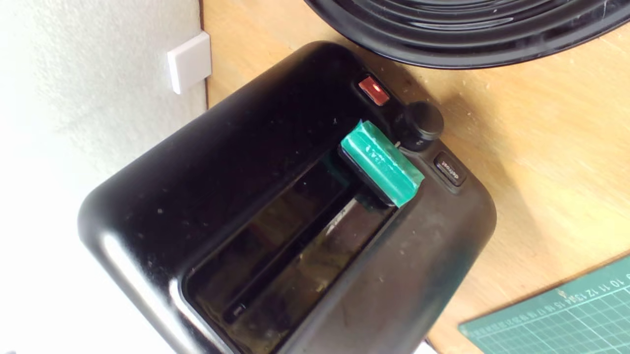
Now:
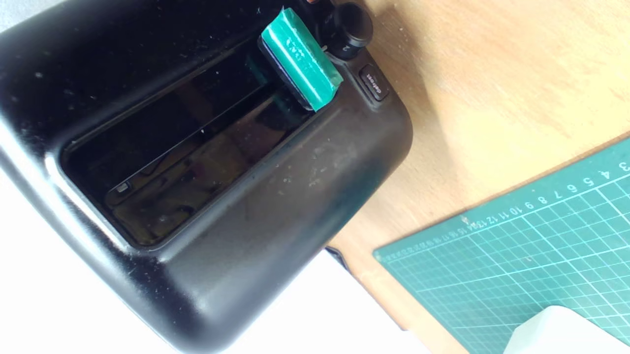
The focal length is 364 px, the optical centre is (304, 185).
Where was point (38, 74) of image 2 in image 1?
[159, 211]
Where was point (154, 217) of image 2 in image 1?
[262, 333]
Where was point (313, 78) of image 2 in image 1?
[395, 178]
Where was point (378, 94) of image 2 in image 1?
[456, 180]
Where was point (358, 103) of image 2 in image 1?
[437, 191]
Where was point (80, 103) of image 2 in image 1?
[195, 231]
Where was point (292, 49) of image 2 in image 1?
[372, 154]
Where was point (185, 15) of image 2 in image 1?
[274, 137]
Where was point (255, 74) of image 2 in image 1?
[337, 179]
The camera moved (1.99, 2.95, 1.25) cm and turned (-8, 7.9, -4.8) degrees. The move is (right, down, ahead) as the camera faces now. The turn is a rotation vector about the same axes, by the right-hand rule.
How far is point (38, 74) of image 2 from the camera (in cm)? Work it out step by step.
In image 1: (159, 211)
Lens distortion: small
Corrected for the turn = (159, 211) rotated by (8, -7.9, 4.8) degrees = (97, 145)
Parallax in y = 145 - 74 = 71 px
Pixels from centre = 145 - 185 = -40 px
Depth = (focal length * move down - pixels from centre * move ahead) / parallax = (364 * 2.95 - (-40) * 1.25) / 71 = (1073.8 - (-50)) / 71 = 1123.8 / 71 = 15.8 cm
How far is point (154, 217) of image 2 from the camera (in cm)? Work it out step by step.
In image 1: (262, 333)
Lens distortion: small
Corrected for the turn = (262, 333) rotated by (8, -7.9, 4.8) degrees = (203, 274)
Parallax in y = 274 - 217 = 57 px
Pixels from centre = 274 - 185 = 89 px
Depth = (focal length * move down - pixels from centre * move ahead) / parallax = (364 * 2.95 - 89 * 1.25) / 57 = (1073.8 - 111.25) / 57 = 962.55 / 57 = 16.9 cm
